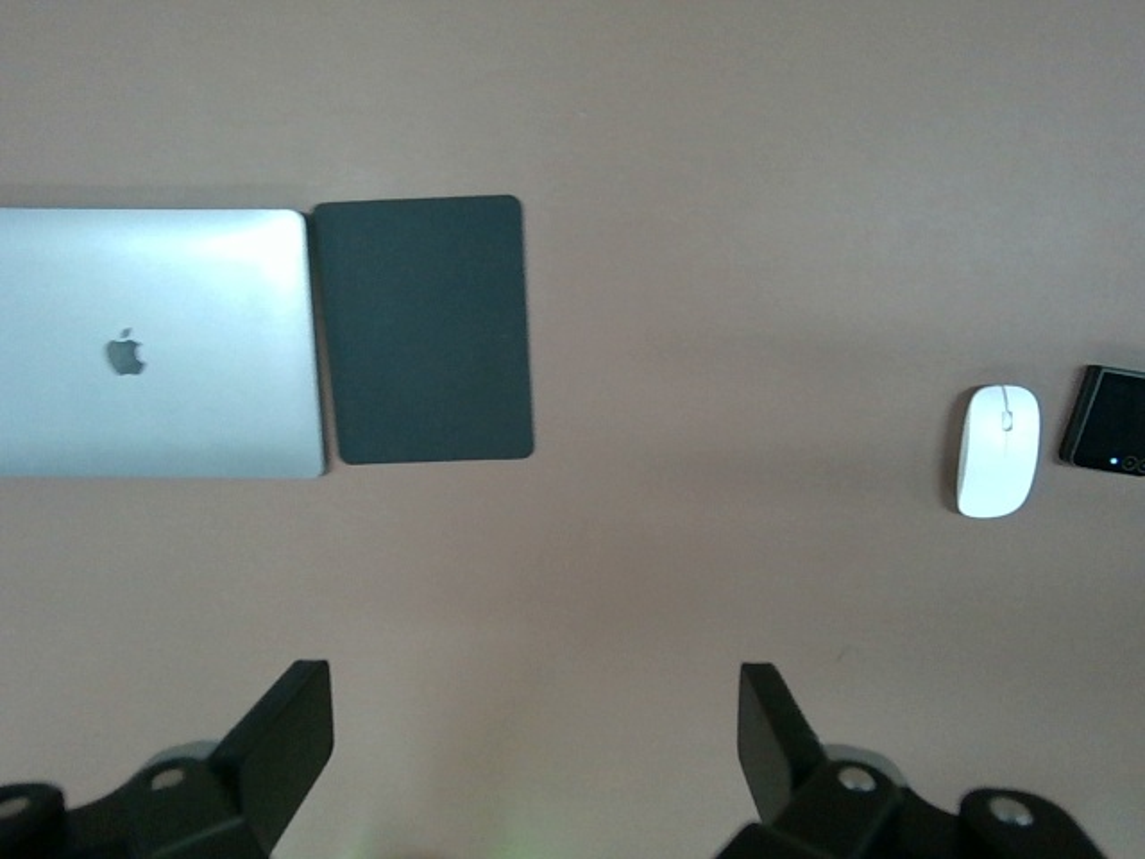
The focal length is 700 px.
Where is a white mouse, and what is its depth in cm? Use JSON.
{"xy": [1004, 419], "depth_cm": 55.2}
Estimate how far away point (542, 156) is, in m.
0.523
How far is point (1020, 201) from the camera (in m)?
0.535
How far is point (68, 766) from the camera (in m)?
0.637
